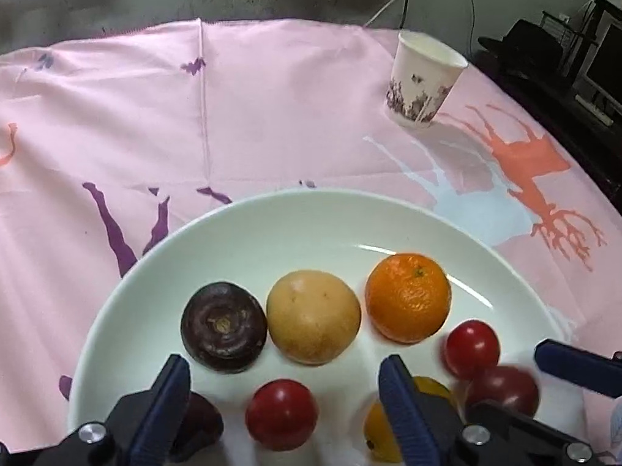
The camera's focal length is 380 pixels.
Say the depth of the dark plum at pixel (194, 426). 5.4 inches
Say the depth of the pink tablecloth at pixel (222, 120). 12.4 inches
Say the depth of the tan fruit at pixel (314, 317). 6.6 inches
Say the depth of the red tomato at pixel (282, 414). 5.5 inches
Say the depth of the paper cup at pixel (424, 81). 11.8 inches
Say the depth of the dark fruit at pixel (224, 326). 6.6 inches
